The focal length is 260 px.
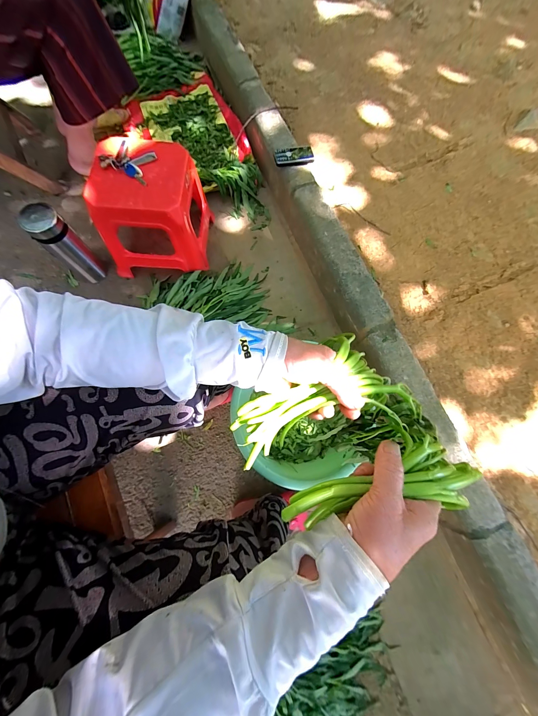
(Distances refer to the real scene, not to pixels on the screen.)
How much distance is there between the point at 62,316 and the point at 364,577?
308 millimetres

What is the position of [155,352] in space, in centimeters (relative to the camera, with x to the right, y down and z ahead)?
(-10.5, -0.5, 23.8)

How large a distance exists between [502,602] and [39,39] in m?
1.520

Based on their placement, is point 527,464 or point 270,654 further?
point 527,464

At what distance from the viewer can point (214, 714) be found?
16.0 cm

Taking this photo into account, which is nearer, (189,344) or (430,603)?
(189,344)

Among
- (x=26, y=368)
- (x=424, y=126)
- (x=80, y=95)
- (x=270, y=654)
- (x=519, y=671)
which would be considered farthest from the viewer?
(x=424, y=126)

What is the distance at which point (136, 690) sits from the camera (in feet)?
0.548

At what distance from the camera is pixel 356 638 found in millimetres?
579

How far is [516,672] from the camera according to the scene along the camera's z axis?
0.549 m

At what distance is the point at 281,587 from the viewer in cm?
19.6

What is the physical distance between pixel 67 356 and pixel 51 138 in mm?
1200

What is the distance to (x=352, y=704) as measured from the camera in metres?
0.537

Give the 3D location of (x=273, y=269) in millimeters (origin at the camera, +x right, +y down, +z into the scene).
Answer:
(16, -293, 853)

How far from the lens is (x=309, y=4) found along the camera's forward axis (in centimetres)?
115.7

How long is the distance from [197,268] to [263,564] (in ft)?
2.441

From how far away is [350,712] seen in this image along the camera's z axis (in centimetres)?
53.4

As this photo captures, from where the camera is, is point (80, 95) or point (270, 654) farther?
point (80, 95)

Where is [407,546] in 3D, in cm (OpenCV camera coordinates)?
(10.6, 14.4, 19.7)

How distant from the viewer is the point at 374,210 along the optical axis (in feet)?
2.803

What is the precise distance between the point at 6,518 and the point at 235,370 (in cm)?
30.1

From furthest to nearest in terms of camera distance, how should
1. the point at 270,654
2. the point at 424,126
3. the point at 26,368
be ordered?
the point at 424,126
the point at 26,368
the point at 270,654

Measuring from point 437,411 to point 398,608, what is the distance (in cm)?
47.5
